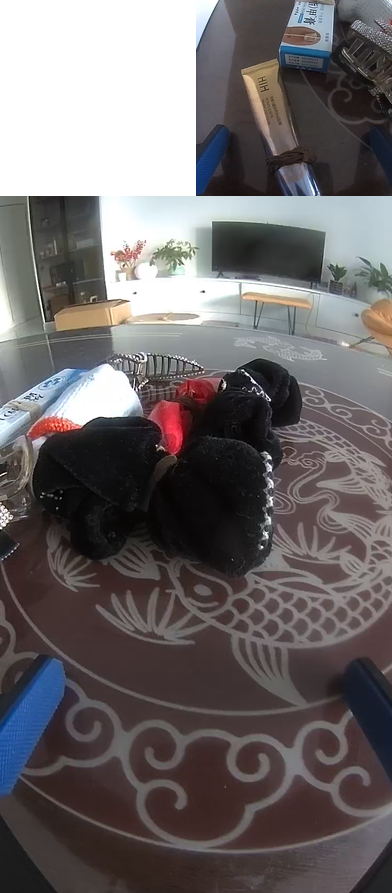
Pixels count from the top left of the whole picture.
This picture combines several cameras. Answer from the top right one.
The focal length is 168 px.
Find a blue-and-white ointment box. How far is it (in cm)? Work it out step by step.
Position in the image: (312, 23)
Edge pixels: (288, 20), (333, 26)
Size in the image = √((333 − 288)² + (26 − 20)²) = 45 px
Actual size ≈ 4.2 cm
Depth = focal length × actual size ÷ size in the image = 168 × 4.2 ÷ 45 = 15.7 cm
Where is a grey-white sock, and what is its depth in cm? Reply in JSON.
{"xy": [368, 4], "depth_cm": 15.3}
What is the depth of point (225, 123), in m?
0.128
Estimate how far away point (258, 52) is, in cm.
16.9
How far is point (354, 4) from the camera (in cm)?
16.6
